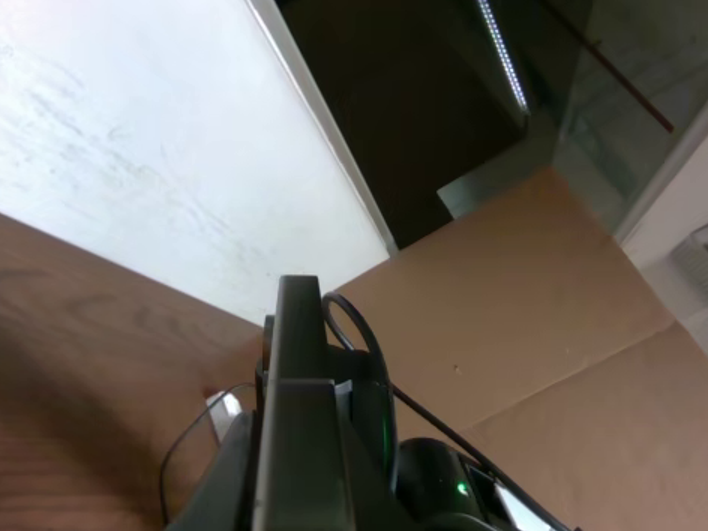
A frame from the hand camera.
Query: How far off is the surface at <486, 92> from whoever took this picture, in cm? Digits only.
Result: 87.1
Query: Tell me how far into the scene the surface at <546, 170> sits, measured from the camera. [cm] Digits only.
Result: 111.9
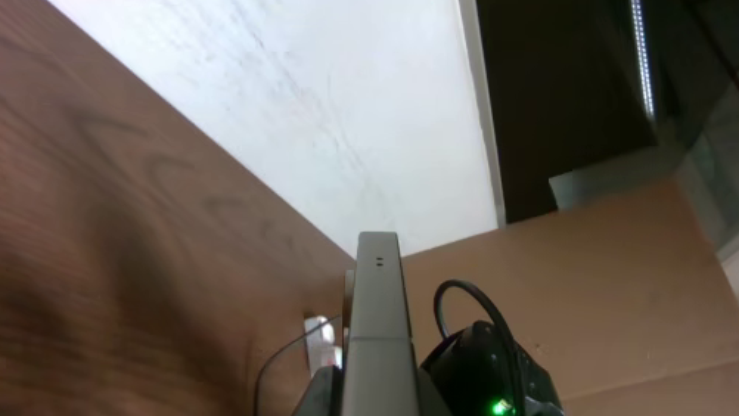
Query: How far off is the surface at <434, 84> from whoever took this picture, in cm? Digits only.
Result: 64.9
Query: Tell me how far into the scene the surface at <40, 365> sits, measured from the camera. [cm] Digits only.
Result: 32.8
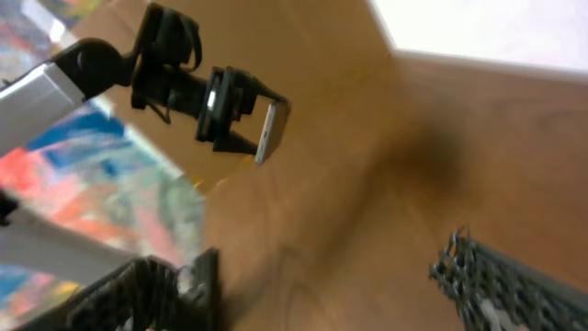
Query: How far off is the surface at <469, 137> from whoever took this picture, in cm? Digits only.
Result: 50.5
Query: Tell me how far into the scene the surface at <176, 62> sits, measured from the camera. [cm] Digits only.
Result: 39.8
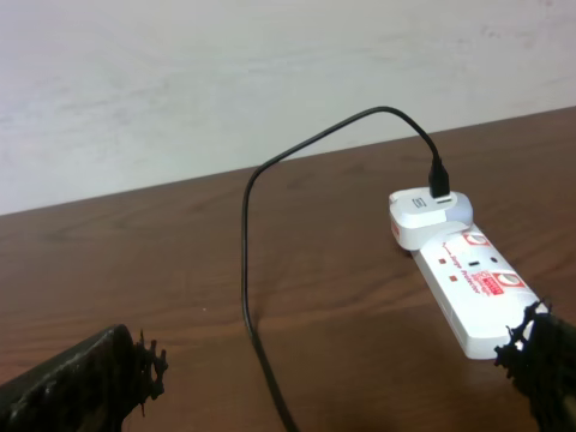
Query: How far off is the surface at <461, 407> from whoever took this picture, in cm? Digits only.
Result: 23.4
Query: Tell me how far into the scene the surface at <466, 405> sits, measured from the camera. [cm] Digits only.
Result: 23.4
